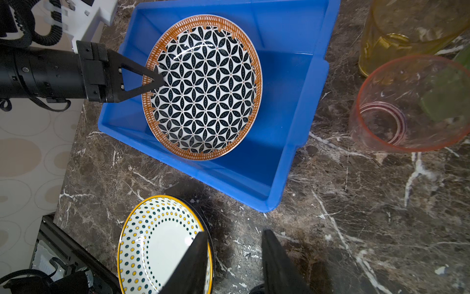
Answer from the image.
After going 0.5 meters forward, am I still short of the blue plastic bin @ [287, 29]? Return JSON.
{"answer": false}
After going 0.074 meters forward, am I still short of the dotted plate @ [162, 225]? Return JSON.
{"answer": true}
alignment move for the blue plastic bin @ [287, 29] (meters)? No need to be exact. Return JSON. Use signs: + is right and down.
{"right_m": 0.08, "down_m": -0.12}
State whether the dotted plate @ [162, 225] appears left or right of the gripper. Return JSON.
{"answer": "left"}
